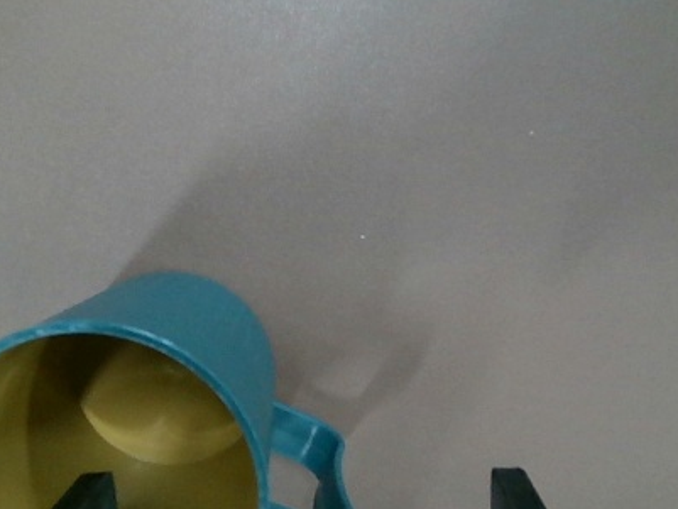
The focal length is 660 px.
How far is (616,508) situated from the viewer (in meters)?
0.255

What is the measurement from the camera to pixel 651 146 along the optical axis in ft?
0.784

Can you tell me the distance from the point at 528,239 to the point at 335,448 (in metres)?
0.103

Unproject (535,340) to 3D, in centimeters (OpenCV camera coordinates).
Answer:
(7.4, 3.2, 24.6)

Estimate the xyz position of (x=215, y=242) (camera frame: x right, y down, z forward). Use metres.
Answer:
(-0.044, -0.004, 0.236)

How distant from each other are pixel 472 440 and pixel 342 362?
0.192 ft

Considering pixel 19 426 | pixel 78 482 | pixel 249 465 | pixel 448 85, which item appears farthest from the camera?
pixel 448 85

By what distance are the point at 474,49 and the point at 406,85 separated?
0.027 m

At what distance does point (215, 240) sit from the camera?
236mm

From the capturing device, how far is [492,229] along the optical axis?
0.788 feet

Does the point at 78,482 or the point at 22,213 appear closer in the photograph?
the point at 78,482

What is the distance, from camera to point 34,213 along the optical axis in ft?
0.760

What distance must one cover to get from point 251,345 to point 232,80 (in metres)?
0.094

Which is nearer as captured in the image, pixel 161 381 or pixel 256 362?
pixel 256 362

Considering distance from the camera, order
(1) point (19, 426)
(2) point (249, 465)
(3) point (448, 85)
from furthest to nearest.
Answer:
(3) point (448, 85)
(2) point (249, 465)
(1) point (19, 426)

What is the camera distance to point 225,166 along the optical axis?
23.3 centimetres

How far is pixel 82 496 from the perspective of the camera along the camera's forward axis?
0.137 meters

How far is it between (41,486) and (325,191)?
0.422 ft

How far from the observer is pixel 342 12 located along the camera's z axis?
0.229 meters

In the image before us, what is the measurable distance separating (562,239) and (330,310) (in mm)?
90

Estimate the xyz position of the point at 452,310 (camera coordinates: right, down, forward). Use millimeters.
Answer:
(42, 21, 243)

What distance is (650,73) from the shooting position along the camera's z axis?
236 mm

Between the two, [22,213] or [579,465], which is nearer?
[22,213]
